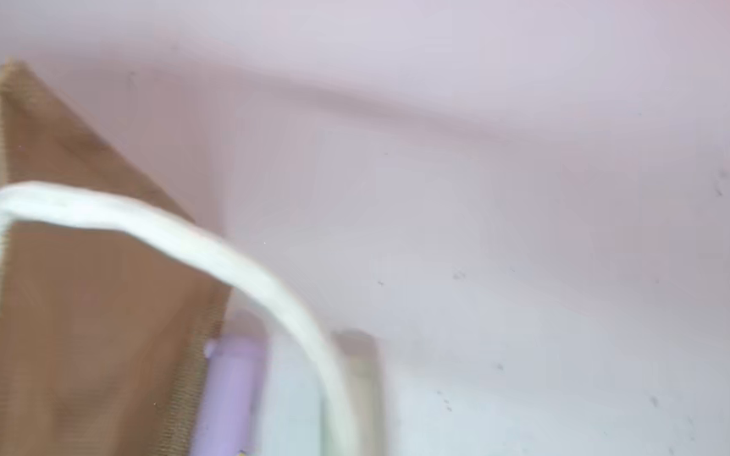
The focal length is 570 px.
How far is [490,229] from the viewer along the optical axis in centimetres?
43.4

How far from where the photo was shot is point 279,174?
460mm

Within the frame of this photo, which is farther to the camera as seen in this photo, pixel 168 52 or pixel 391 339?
pixel 168 52

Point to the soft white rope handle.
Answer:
[279,300]

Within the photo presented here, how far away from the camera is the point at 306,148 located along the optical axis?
1.539ft

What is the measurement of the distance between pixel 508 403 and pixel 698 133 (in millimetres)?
252

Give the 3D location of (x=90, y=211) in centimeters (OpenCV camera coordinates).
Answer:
(-10.0, -0.6, 19.8)

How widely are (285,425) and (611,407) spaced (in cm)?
21.0

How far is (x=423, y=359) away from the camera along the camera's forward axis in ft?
1.31

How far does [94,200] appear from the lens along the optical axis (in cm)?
19.9

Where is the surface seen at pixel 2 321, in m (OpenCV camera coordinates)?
(-0.124, 0.029, 0.187)

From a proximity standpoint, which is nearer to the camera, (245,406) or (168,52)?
(245,406)

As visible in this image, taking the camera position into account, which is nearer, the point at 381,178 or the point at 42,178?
the point at 42,178

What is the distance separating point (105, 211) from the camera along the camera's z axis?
19.9 cm

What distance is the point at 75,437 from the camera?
24.4 cm

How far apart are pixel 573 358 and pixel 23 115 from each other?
34.9 cm

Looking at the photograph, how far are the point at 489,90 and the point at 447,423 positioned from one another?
25.3 centimetres

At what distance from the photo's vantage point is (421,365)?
39.7 cm
